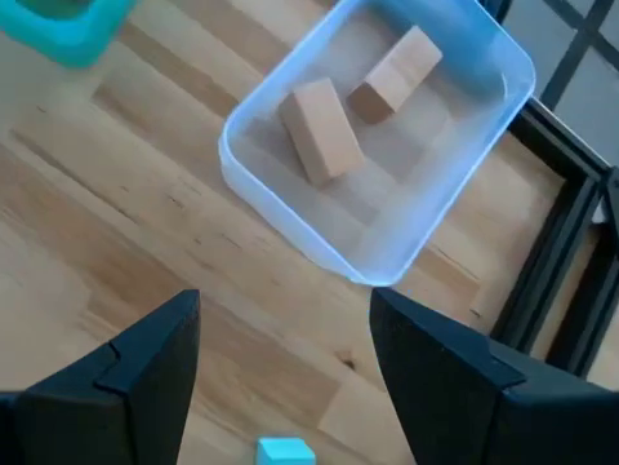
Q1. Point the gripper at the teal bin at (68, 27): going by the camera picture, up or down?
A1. Looks like up.

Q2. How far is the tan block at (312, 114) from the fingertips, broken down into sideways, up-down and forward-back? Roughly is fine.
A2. About 0.03 m right, 0.03 m up and 0.18 m forward.

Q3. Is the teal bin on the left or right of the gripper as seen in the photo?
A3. Confirmed: left.

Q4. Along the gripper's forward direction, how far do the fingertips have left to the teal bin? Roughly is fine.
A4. 0.13 m forward.

